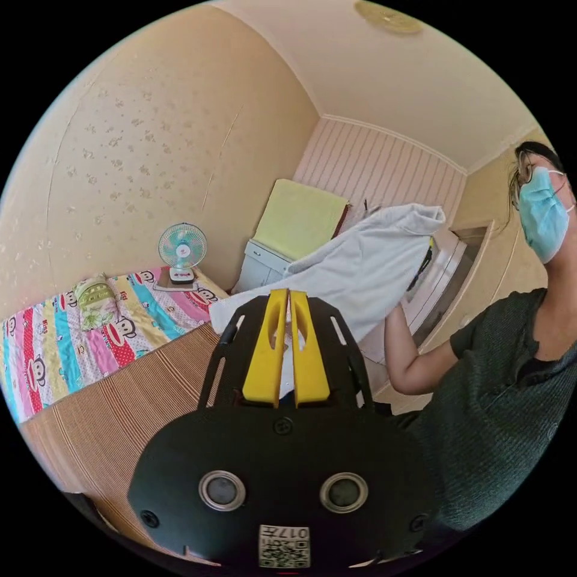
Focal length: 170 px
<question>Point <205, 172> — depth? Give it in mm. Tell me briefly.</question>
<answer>Point <205, 172> is at a depth of 1197 mm.</answer>
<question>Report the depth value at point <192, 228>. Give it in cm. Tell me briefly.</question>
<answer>The depth of point <192, 228> is 112.1 cm.</answer>
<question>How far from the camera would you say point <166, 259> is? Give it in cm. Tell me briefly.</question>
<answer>Point <166, 259> appears at a camera distance of 113.4 cm.</answer>
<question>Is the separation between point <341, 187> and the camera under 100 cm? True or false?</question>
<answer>false</answer>
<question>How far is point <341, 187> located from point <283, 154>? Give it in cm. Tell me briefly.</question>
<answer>Point <341, 187> and point <283, 154> are 94.3 cm apart.</answer>
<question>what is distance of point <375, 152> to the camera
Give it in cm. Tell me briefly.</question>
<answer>From the lens, point <375, 152> is about 180.1 cm away.</answer>
